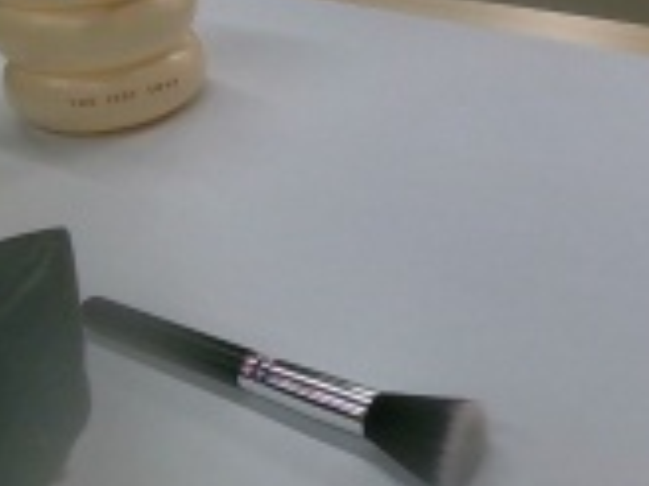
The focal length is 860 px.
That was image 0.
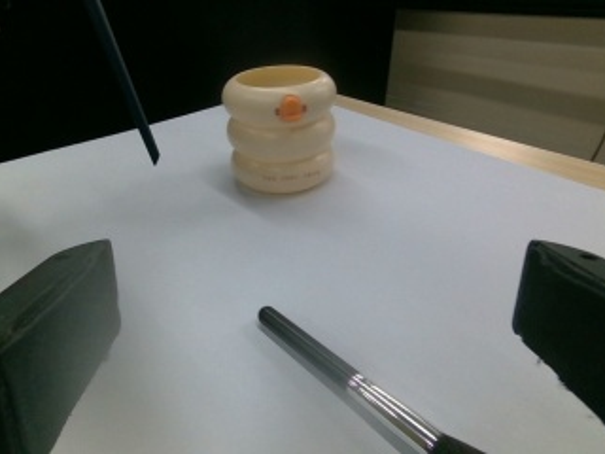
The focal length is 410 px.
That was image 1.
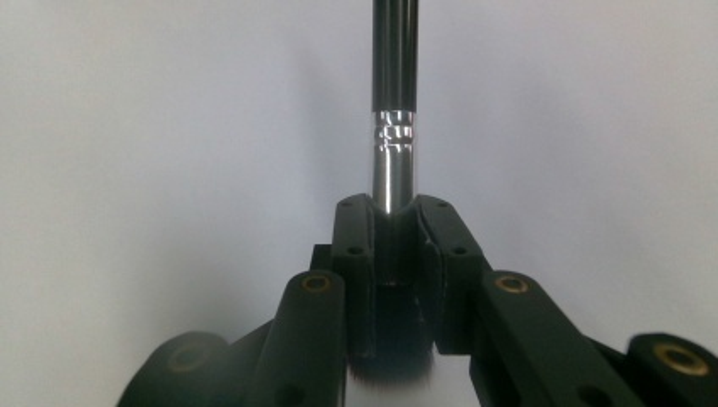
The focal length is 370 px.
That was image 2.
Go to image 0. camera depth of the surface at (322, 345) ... 282 mm.
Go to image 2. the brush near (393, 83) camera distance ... 91 mm.
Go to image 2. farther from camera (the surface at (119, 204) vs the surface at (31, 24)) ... The surface at (31, 24).
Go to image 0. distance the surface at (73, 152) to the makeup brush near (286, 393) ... 221 mm.
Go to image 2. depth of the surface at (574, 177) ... 171 mm.
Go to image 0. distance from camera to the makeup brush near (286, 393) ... 254 mm.
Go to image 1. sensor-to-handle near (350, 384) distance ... 204 mm.
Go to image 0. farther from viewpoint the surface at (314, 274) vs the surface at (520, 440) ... The surface at (314, 274).
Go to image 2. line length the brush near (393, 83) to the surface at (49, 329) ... 167 mm.
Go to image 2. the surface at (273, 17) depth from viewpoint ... 201 mm.
